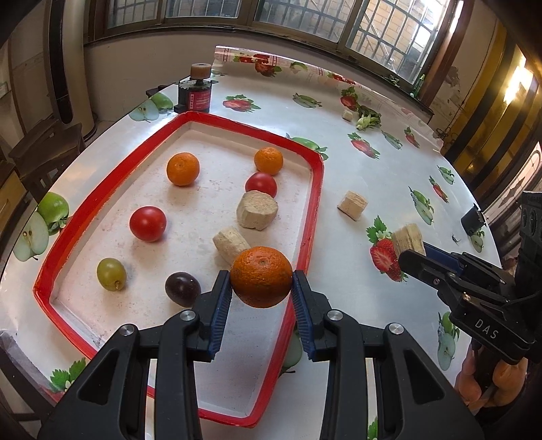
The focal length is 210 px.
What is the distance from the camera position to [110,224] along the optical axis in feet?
0.558

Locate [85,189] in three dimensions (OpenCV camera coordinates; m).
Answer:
(-0.204, -0.038, 0.178)

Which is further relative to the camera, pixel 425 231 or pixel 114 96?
pixel 114 96

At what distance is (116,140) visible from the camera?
0.733ft

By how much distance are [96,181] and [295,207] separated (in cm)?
24.4

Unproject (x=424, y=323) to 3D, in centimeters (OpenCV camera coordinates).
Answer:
(20.8, 12.9, 17.9)

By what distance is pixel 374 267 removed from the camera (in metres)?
0.213

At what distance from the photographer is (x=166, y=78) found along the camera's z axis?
114.0 cm

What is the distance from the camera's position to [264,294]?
108 mm

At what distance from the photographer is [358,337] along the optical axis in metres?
0.063

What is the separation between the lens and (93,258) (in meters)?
0.146

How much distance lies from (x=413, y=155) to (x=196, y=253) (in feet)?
2.050

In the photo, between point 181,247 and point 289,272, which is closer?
point 289,272

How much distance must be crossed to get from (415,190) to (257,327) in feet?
1.344

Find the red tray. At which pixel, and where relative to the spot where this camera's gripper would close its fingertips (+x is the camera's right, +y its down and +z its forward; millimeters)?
[313,203], offset (57, -55, 87)

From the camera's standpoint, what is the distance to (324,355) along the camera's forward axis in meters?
0.065

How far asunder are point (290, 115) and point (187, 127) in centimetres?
21.5

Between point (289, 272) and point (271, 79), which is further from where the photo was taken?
point (271, 79)

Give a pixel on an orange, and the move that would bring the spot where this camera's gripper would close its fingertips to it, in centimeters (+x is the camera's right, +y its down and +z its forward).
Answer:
(261,276), offset (0.1, -0.6, -2.3)
